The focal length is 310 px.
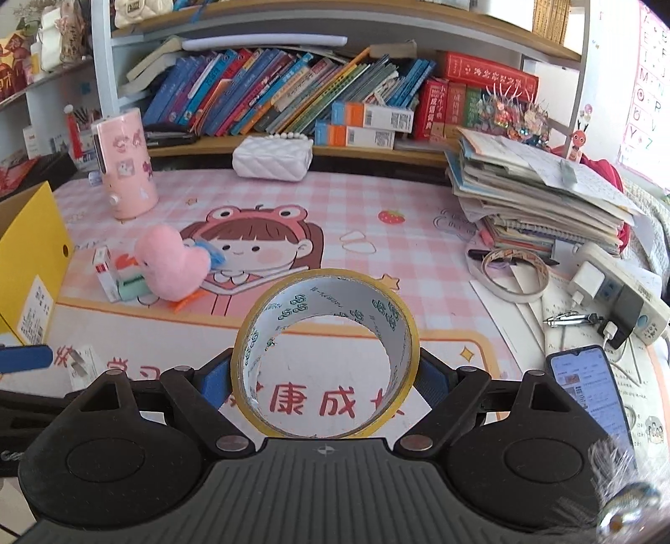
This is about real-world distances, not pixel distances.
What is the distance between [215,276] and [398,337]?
234 millimetres

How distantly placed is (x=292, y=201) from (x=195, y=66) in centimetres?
38.5

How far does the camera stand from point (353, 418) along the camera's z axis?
0.679ft

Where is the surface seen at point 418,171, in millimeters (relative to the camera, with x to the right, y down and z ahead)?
(171, -194, 527)

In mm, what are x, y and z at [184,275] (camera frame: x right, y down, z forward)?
(-122, -3, 253)

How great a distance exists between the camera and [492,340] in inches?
10.21

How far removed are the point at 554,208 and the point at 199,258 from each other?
16.04 inches

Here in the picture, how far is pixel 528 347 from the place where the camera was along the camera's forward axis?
0.249 m

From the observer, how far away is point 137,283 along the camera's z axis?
28.2 cm

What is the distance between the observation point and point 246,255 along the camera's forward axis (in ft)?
1.125

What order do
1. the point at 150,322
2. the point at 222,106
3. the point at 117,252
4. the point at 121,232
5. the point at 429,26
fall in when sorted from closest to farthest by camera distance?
the point at 150,322 → the point at 117,252 → the point at 121,232 → the point at 429,26 → the point at 222,106

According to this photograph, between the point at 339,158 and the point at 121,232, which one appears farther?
the point at 339,158

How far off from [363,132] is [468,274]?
1.051ft

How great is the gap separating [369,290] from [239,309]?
174 millimetres

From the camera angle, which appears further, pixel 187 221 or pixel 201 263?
pixel 187 221

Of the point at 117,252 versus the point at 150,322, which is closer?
the point at 150,322

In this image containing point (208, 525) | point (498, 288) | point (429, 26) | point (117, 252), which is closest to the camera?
point (208, 525)

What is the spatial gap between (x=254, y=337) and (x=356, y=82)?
53.7 centimetres

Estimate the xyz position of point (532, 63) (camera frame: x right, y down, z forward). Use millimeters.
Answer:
(510, -527, 500)

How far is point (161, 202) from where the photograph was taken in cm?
44.1

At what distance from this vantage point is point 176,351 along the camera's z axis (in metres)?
0.242

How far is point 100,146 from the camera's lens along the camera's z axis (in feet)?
1.045

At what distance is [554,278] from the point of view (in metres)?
0.309
